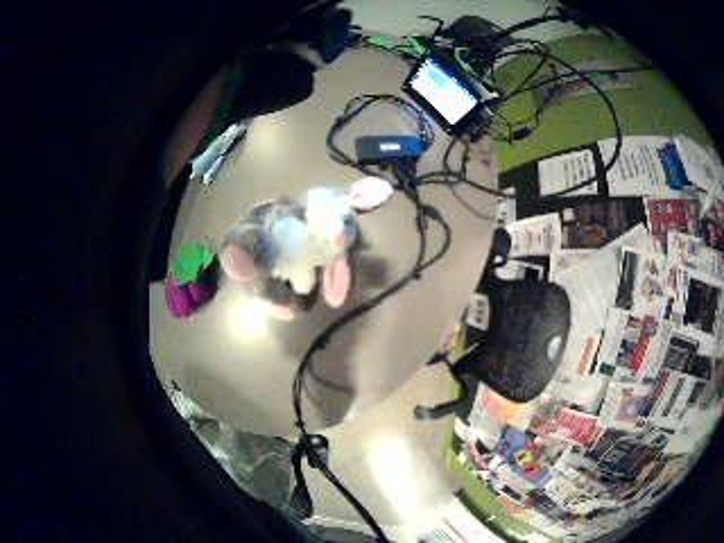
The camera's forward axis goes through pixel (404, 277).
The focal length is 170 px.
* **Distance (pixel (x=349, y=166), pixel (x=421, y=177)):** 10 cm
* **viewer distance to pixel (x=315, y=326):** 19 cm
* **camera-to-pixel (x=349, y=166) distance:** 19 cm
* **sensor-to-pixel (x=367, y=397) distance:** 23 cm
* **depth reading for pixel (x=383, y=159):** 20 cm
* **viewer distance to pixel (x=428, y=274):** 25 cm
* **pixel (x=256, y=333) depth:** 17 cm
